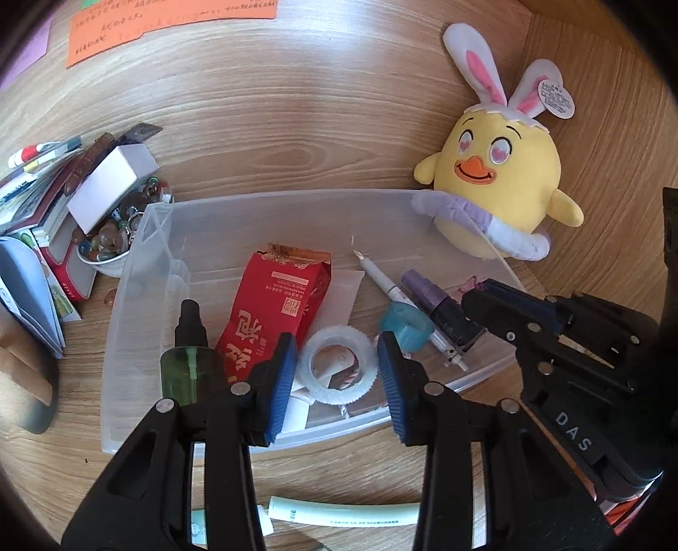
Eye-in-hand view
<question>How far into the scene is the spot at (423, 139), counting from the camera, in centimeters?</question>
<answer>28.9 centimeters</answer>
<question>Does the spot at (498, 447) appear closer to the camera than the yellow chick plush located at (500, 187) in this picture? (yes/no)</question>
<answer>Yes</answer>
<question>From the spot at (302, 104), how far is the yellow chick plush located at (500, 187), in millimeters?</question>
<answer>208 millimeters</answer>
